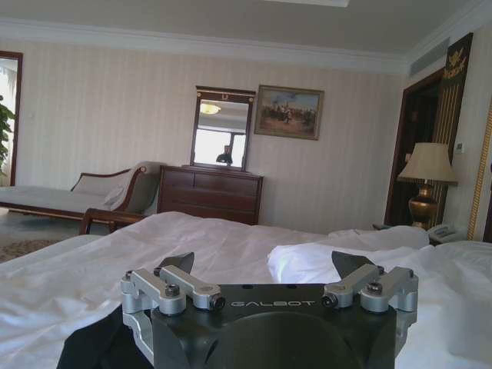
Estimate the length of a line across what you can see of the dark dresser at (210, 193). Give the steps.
Actual size: about 112.3 cm
Edge pixels: (159, 188), (260, 199)
Size in the image = sqrt((260 - 159)^2 + (199 - 188)^2) = 102 px
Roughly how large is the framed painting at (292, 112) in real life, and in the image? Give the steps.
Actual size: about 78.1 cm
Edge pixels: (256, 109), (321, 115)
Size in the image = sqrt((321 - 256)^2 + (115 - 109)^2) = 65 px
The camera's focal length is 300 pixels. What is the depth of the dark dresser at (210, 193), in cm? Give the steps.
Depth = focal length * actual size / size in the image = 300 * 112.3 / 102 = 330.3 cm
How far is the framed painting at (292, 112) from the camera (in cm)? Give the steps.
Depth = focal length * actual size / size in the image = 300 * 78.1 / 65 = 360.5 cm
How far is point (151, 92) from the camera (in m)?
3.75
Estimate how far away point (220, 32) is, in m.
3.48
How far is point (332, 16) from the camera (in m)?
2.86
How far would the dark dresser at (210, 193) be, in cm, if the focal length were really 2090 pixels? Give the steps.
Depth = focal length * actual size / size in the image = 2090 * 112.3 / 102 = 2301.0 cm
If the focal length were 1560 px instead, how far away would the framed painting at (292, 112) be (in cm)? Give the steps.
Depth = focal length * actual size / size in the image = 1560 * 78.1 / 65 = 1874.4 cm
